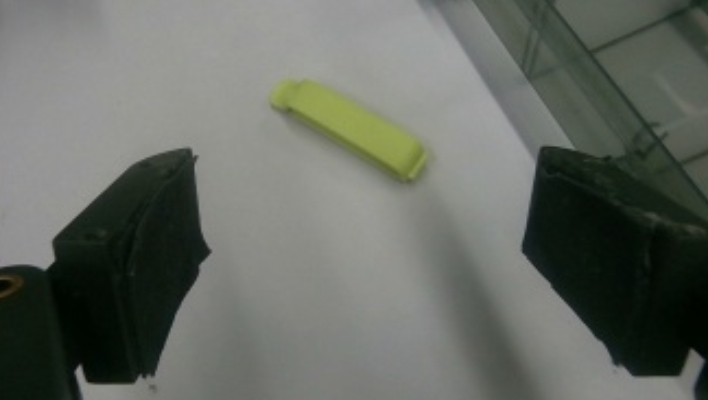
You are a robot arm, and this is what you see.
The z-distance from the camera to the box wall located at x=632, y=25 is 17 centimetres.
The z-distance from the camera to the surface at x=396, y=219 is 16 centimetres.
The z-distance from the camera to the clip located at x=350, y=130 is 17 centimetres.
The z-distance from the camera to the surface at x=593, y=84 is 13 centimetres.
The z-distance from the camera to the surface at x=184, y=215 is 9 centimetres.
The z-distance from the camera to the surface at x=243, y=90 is 19 centimetres.
